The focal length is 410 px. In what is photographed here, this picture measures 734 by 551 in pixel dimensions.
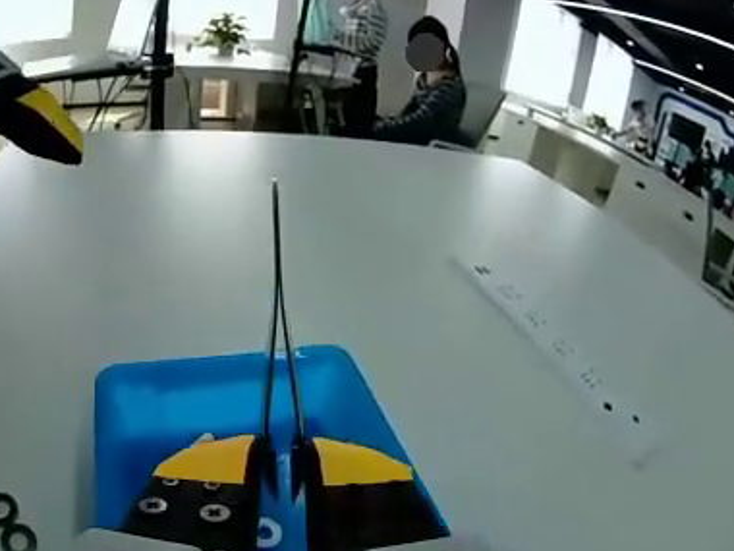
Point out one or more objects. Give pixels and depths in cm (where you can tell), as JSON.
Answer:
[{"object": "tweezers", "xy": [279, 302]}, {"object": "container", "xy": [178, 395], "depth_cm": 16.8}]

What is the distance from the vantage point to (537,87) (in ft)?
15.198

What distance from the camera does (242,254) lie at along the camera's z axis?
0.350 metres

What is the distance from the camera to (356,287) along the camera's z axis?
1.147 feet

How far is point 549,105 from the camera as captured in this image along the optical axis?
4.811 m

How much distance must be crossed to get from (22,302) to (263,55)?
3210 mm

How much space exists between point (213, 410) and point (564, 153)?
3.206 meters

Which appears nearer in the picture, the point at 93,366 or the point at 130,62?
the point at 93,366

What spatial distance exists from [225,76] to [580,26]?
5.301 metres

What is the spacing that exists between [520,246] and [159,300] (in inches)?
17.15

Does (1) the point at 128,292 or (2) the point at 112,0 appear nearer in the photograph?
(1) the point at 128,292

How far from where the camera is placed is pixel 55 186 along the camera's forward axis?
37.6 centimetres

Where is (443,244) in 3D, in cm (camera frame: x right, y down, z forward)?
(8.8, -3.4, 46.4)

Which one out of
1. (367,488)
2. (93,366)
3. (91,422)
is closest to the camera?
(367,488)

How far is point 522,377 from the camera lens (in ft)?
0.976

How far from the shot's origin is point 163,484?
0.242ft

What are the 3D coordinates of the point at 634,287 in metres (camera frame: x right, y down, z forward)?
(0.402, 0.022, 0.512)

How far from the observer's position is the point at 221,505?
0.230 feet
